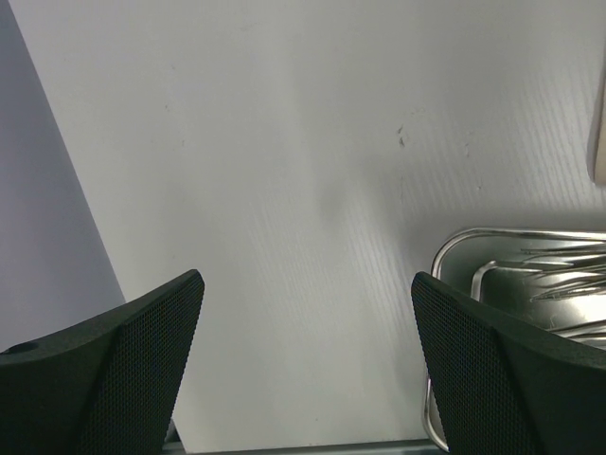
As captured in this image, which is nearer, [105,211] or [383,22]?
[383,22]

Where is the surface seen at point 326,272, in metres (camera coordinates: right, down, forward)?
(0.013, 0.033, 0.292)

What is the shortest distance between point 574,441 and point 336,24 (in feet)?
0.853

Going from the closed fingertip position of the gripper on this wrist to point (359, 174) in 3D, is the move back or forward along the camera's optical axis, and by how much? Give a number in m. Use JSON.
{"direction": "forward", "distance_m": 0.120}

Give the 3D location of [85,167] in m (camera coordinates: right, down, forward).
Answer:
(-0.204, -0.058, 0.334)

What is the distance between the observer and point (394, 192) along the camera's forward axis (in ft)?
0.868

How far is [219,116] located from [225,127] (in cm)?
1.0

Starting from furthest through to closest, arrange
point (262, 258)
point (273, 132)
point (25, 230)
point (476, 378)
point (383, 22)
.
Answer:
point (25, 230), point (262, 258), point (273, 132), point (383, 22), point (476, 378)

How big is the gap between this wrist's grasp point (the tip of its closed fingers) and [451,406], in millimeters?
67

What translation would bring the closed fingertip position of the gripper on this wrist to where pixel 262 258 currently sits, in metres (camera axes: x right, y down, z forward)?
(-0.037, 0.003, 0.155)

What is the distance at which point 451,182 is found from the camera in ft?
0.829

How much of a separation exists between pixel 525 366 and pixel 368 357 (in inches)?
9.35

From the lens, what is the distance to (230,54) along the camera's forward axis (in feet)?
0.904

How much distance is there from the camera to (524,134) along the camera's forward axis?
0.769 ft

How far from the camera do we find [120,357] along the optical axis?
0.086 m

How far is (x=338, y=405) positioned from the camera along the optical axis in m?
0.315

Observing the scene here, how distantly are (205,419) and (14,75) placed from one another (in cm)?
37.4

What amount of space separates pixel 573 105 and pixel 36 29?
1.382 ft

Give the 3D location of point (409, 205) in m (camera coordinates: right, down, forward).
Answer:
(0.071, -0.018, 0.264)

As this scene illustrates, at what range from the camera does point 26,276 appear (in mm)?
326

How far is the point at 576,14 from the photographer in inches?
8.43

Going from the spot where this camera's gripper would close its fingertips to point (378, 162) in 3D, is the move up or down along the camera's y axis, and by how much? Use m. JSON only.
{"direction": "up", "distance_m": 0.069}

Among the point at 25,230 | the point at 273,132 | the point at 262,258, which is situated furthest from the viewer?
the point at 25,230

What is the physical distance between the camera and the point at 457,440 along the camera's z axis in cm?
10.5

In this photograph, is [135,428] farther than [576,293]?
No

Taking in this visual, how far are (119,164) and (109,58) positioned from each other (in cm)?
8.7

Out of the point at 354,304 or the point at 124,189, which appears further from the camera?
the point at 124,189
